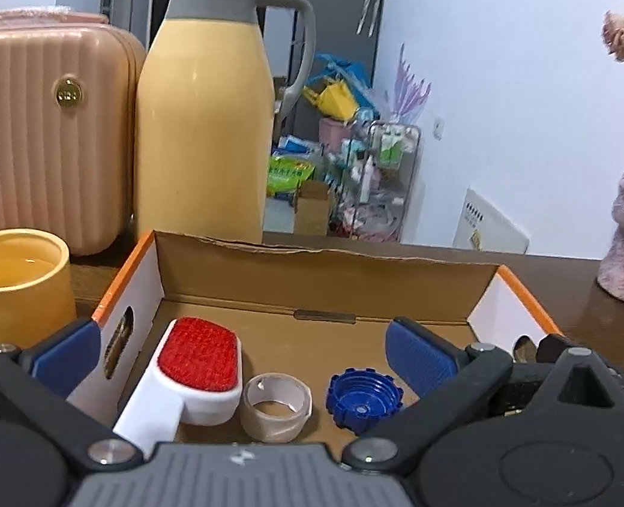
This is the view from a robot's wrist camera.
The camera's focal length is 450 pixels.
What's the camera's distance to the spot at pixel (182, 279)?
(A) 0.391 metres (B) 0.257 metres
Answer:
A
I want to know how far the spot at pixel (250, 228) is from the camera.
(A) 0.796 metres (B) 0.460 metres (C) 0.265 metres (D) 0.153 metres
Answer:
B
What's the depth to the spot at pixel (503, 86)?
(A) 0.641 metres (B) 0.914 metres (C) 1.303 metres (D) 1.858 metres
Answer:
C
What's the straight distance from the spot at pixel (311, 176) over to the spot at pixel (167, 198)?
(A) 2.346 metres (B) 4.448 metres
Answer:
A
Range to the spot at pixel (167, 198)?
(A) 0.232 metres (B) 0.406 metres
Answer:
B
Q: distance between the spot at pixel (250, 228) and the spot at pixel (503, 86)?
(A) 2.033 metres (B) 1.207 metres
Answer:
B
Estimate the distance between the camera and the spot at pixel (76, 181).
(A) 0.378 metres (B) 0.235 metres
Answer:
A
